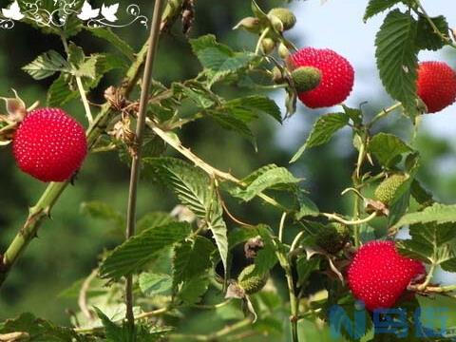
### Looking at this photo, what's the depth of the green leaf located at (193, 195) in mm?
Its depth is about 558 mm.

### Looking at this photo, what's the depth of the small twig located at (85, 294) in mm?
Its depth is about 760 mm.

### Looking at this photo, what's the depth of the red raspberry located at (381, 274) in mm?
Its depth is about 551 mm.

### Looking at this photo, what's the depth of the spot at pixel (394, 209) in mm?
Its depth is about 555 mm.

### Looking at this photo, what's the depth of the plant stem located at (85, 100) in mm?
Its depth is about 581 mm.

### Looking at this photo, what's the depth of the unripe green berry located at (389, 188) in mm?
Its depth is about 567 mm.

### Need depth of the spot at pixel (69, 7) from the camera. Measure in mm.
Roughly 606 mm.

